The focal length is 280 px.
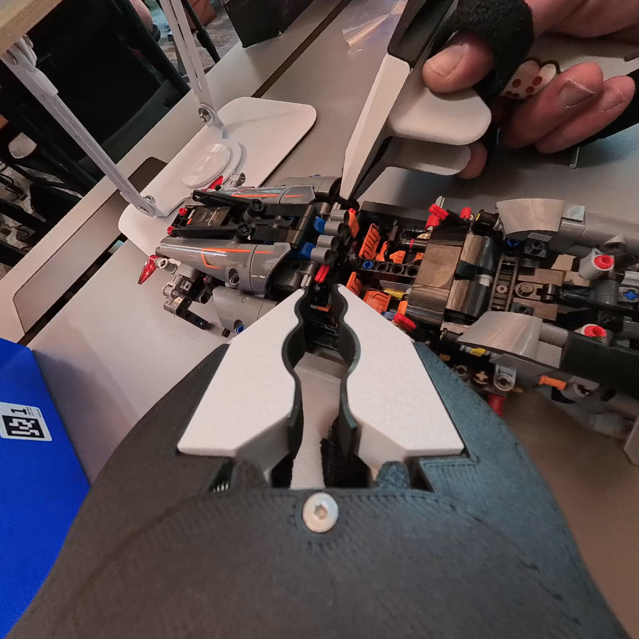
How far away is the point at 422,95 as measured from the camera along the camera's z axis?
0.140m

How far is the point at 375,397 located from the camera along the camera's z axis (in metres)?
0.075

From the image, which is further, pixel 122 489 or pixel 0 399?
pixel 0 399

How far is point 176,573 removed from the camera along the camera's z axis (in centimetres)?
4.3

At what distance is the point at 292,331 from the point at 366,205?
0.371ft

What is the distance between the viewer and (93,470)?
0.669 feet

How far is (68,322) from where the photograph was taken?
0.292m

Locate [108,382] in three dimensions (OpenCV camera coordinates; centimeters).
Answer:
(-17.6, 5.2, 23.6)

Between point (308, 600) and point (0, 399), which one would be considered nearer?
point (308, 600)

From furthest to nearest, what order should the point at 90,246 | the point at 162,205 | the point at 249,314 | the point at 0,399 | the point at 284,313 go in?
the point at 90,246
the point at 162,205
the point at 0,399
the point at 249,314
the point at 284,313

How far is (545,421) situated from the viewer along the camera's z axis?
12.6 cm

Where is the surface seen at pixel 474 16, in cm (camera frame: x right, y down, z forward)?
(6.5, -12.7, 11.5)

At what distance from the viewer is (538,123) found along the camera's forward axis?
147 mm

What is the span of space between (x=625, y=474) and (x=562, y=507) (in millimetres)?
28

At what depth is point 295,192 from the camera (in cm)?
15.3

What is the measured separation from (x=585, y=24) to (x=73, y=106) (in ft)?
3.827

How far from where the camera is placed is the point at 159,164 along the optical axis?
370 mm

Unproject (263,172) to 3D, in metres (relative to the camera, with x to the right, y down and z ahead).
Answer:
(-0.055, -0.145, 0.274)

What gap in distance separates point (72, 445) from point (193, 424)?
233mm

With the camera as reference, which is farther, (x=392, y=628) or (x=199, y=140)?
(x=199, y=140)

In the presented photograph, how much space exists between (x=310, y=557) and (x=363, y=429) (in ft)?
0.095

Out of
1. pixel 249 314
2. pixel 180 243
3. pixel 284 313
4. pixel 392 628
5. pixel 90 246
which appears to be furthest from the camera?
pixel 90 246

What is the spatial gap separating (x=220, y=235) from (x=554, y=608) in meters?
0.177
